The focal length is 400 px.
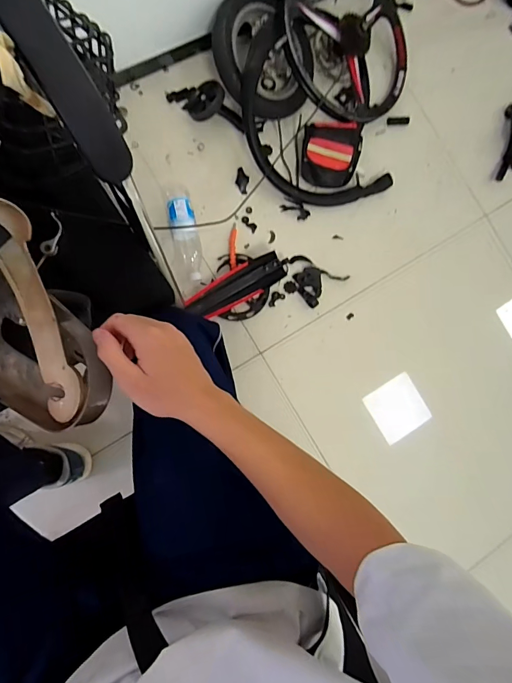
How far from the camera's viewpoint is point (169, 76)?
1.06 m

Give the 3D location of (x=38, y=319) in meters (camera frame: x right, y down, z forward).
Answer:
(-0.227, -0.023, 0.413)

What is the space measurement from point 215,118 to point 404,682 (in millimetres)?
1145

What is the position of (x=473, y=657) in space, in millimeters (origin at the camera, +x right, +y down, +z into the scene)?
(143, 208, 263)

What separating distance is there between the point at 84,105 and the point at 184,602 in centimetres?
52.7

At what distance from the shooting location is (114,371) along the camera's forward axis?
1.174ft

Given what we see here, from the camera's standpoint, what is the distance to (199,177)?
1.05 metres

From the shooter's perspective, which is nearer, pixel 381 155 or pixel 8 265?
pixel 8 265

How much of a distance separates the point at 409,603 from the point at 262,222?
3.075 ft

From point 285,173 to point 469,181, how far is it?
0.55 m

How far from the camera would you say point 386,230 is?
1.12 meters

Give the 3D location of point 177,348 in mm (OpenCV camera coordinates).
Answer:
(-76, 6, 383)

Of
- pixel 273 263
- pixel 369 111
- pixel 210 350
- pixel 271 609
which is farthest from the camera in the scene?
pixel 369 111

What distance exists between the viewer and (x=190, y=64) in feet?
3.48

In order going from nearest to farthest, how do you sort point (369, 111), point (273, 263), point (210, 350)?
point (210, 350), point (273, 263), point (369, 111)

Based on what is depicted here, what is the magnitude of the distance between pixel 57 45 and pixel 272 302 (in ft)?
2.42

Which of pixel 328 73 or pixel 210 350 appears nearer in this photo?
pixel 210 350

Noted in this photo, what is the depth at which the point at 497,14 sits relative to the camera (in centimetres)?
120.8

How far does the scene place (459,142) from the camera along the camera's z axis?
3.708ft

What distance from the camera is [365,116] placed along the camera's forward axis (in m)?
1.14

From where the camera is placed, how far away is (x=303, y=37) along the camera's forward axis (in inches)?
41.55

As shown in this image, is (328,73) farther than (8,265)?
Yes

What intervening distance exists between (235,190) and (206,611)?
37.08 inches
